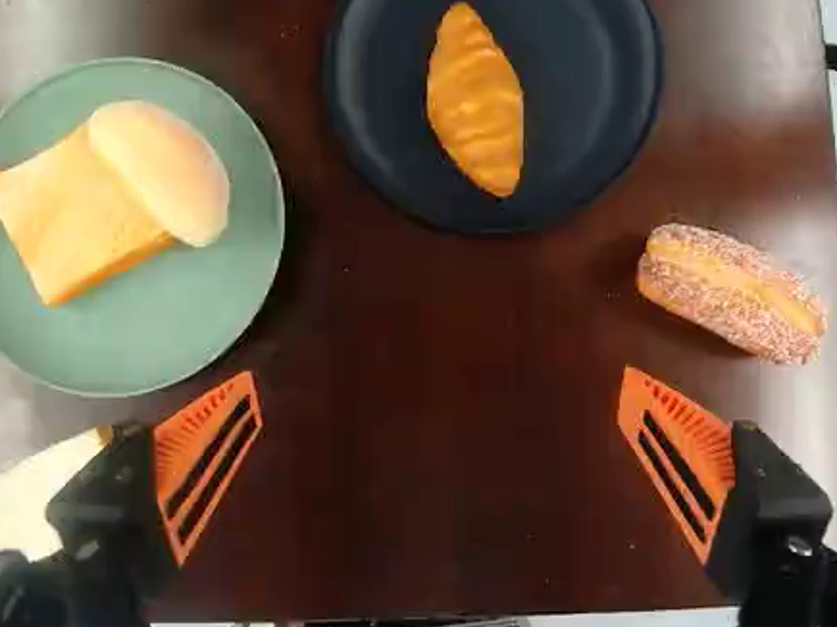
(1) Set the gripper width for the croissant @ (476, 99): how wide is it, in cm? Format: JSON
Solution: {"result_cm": 6.9}
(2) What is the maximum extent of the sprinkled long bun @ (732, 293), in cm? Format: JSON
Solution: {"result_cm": 12.9}
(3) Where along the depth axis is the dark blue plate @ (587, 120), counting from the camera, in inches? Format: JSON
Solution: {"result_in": 14.2}
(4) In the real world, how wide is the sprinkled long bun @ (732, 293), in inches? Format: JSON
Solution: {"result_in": 2.4}
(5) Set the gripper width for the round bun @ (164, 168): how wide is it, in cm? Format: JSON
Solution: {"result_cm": 6.1}
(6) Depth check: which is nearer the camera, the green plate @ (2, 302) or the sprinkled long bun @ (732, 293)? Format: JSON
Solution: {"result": "sprinkled long bun"}
